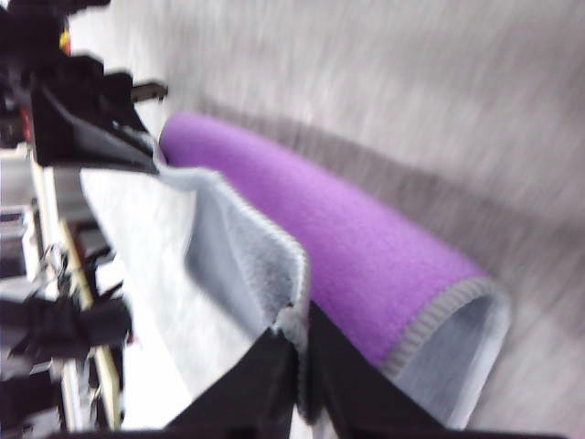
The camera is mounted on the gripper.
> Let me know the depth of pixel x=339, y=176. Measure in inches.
Approximately 7.3 in.
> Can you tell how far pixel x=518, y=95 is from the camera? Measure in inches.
4.6 in or so.
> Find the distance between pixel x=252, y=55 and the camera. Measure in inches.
I'd say 9.3 in.
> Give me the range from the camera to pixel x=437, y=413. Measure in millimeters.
145 mm from the camera.
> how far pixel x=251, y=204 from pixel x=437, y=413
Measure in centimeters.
It comes to 11.7 cm.
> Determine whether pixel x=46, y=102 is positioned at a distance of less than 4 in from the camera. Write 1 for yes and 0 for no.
0
